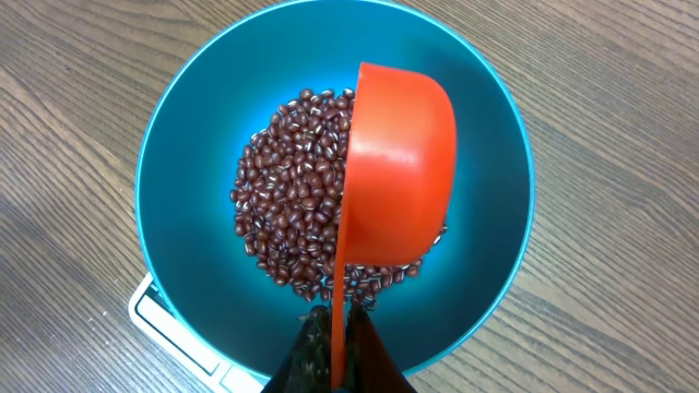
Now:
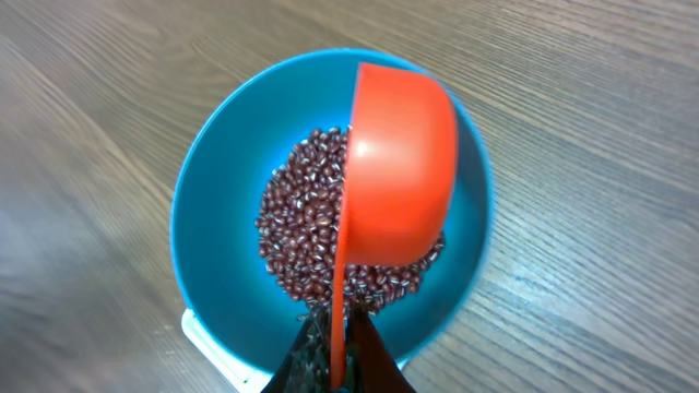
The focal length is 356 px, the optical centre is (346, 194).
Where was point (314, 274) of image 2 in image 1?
[303, 256]
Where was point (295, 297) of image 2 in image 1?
[280, 281]
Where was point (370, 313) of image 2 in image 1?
[367, 302]
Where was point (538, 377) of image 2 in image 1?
[514, 351]
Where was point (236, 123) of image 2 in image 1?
[217, 73]
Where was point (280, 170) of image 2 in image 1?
[261, 135]
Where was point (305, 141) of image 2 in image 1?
[293, 102]
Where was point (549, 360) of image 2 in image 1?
[524, 336]
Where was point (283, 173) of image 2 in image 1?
[265, 138]
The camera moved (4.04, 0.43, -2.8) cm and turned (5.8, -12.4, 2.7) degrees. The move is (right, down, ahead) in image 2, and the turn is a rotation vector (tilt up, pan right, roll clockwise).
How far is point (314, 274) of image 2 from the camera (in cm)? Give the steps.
Same point in image 1: (303, 256)
Lens distortion: small
With the camera's turn undone = (303, 256) rotated by (-5.8, 12.4, -2.7) degrees = (384, 294)
Disparity in x = 384 - 314 = 70 px
Pixels from centre = 384 - 346 = 38 px
Depth = (focal length · move right - pixels from centre · move ahead) / disparity = (356 · 4.04 - 38 · (-2.8)) / 70 = (1438.24 - (-106.4)) / 70 = 1544.64 / 70 = 22.1 cm
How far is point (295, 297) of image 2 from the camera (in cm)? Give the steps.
Same point in image 1: (280, 281)
Lens distortion: small
With the camera's turn undone = (280, 281) rotated by (-5.8, 12.4, -2.7) degrees = (362, 320)
Disparity in x = 362 - 295 = 67 px
Pixels from centre = 362 - 346 = 16 px
Depth = (focal length · move right - pixels from centre · move ahead) / disparity = (356 · 4.04 - 16 · (-2.8)) / 67 = (1438.24 - (-44.8)) / 67 = 1483.04 / 67 = 22.1 cm
